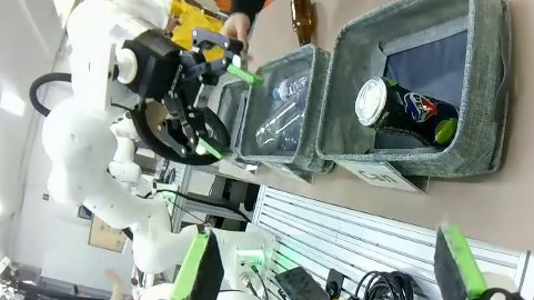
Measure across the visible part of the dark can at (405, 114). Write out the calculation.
Physical span: about 4.7 cm
Opposite edges: (399, 132), (414, 92)
Apparent span = sqrt((414 - 399)^2 + (132 - 92)^2) = 43 px
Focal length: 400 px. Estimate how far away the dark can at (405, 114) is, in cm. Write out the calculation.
Depth = focal length * physical span / apparent span = 400 * 4.7 / 43 = 43.7 cm
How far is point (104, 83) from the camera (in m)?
0.39
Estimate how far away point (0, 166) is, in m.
3.53
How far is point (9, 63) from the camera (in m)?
3.16
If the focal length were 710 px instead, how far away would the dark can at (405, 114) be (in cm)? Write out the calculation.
Depth = focal length * physical span / apparent span = 710 * 4.7 / 43 = 77.6 cm
